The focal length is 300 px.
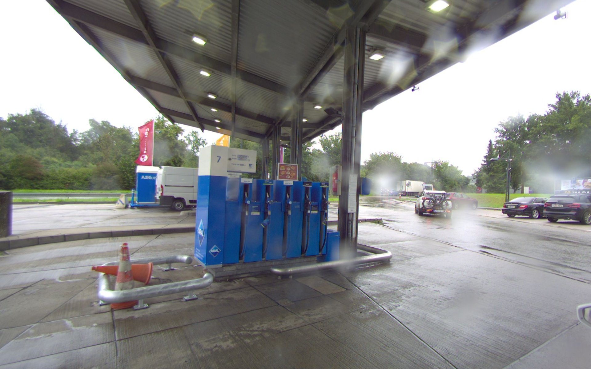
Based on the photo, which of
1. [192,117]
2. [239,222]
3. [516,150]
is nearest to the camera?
[239,222]

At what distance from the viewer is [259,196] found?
5.03m

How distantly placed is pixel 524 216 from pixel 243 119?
1932 centimetres

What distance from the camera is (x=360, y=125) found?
6546 mm

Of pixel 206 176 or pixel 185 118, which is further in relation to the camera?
pixel 185 118

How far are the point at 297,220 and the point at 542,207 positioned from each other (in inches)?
741

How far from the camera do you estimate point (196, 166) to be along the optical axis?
4.92m

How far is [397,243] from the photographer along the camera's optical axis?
26.5ft

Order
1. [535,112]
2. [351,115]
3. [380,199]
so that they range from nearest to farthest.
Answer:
[351,115], [535,112], [380,199]

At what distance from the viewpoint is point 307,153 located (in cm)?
5551

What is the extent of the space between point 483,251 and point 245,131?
18483mm

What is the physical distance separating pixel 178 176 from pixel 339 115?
1332cm

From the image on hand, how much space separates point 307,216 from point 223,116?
15.9 m

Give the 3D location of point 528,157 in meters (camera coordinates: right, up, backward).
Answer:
(33.70, 4.09, -44.28)

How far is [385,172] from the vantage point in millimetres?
73827

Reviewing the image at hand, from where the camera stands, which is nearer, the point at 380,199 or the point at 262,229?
the point at 262,229

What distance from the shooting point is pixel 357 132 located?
657 cm

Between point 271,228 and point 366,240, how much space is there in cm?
389

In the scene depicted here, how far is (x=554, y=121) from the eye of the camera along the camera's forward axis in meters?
42.5

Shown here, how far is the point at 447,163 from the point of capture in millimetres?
77667

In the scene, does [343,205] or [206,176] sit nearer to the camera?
[206,176]

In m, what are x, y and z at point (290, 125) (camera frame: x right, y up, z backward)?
(-0.29, 2.34, -12.02)

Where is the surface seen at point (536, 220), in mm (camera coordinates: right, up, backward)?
(13485, -1810, -17140)
